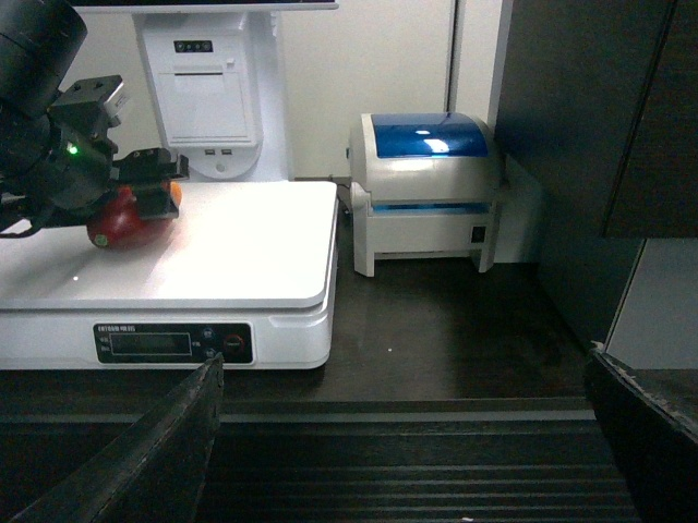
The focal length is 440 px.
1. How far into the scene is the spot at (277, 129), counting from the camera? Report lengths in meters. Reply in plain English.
From where the picture was taken, the spot at (277, 129) is about 0.632 m away.
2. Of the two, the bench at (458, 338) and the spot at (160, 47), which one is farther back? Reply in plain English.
Looking at the bench at (458, 338) and the spot at (160, 47), the one further back is the spot at (160, 47).
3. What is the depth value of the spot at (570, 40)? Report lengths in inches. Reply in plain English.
The z-distance from the camera to the spot at (570, 40) is 12.3 in.
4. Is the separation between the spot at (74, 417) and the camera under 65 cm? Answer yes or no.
Yes
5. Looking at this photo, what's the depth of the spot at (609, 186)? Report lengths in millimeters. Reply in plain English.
The distance from the camera to the spot at (609, 186) is 264 mm.
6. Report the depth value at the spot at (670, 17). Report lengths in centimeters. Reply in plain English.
Along the camera's viewing axis, the spot at (670, 17) is 21.6 cm out.
